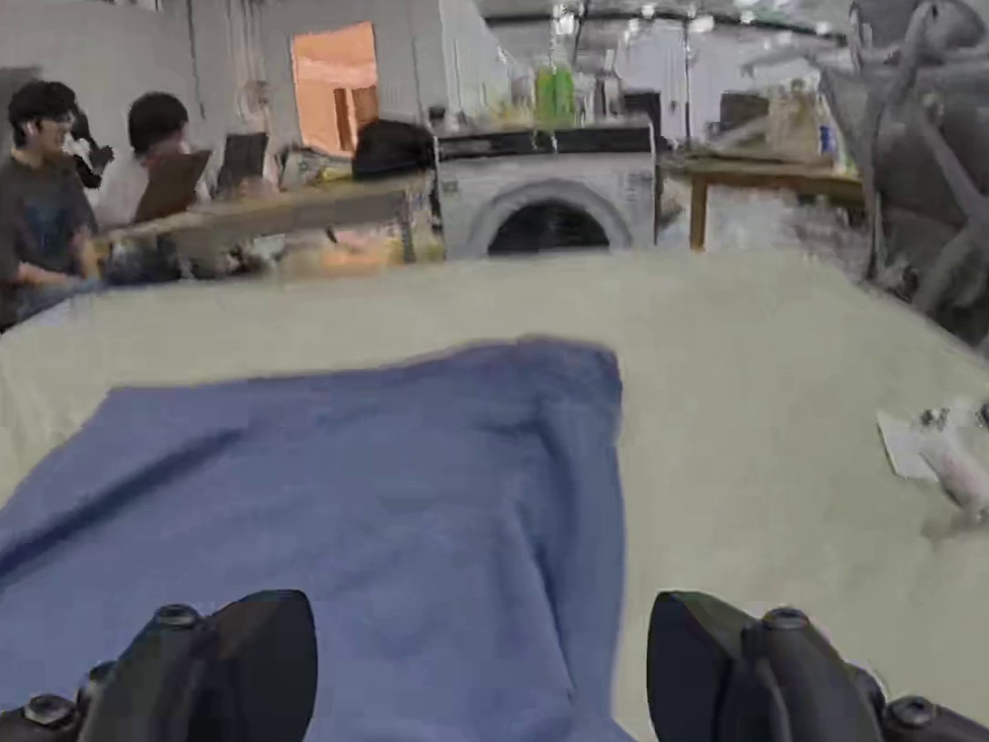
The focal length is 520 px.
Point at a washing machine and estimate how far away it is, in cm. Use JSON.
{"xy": [568, 187], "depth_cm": 131.0}
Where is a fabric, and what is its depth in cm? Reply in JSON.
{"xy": [440, 507], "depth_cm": 37.1}
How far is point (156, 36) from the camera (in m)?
4.405
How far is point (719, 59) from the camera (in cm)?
663.0
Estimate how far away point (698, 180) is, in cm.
124.4
